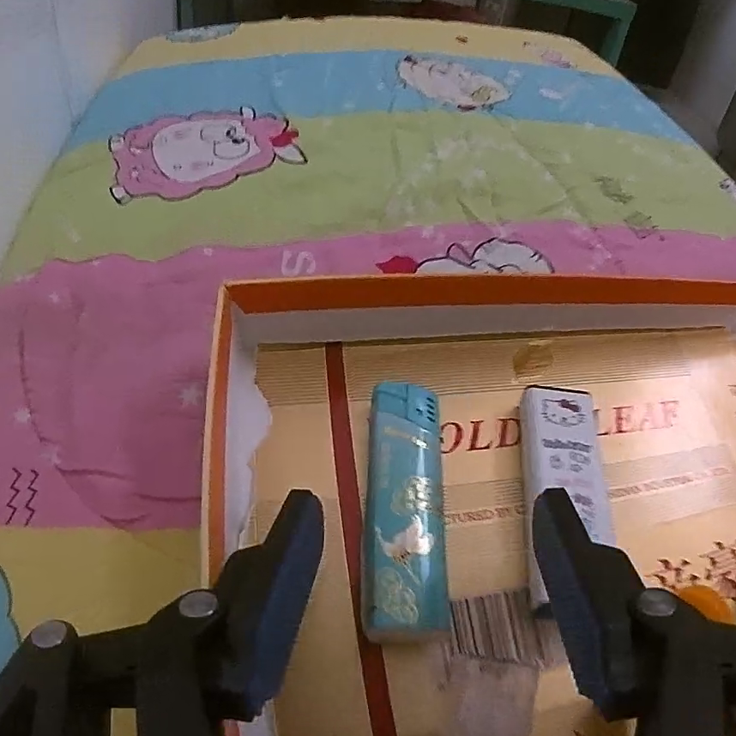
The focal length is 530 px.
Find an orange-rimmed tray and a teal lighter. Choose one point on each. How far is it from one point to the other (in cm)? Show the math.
Orange-rimmed tray: pixel (524, 292), depth ≈ 18.8 cm
Teal lighter: pixel (406, 513), depth ≈ 14.0 cm
Difference across the image ≈ 7.8 cm
Depth difference = 18.8 - 14.0 = 4.8 cm
Distance = √(difference across the image² + depth difference²) = √(7.8² + 4.8²) = 9.2 cm
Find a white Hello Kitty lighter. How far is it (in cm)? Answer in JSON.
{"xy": [563, 461], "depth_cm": 15.8}
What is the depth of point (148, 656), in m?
0.06
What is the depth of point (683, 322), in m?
0.22
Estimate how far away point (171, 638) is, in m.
0.07
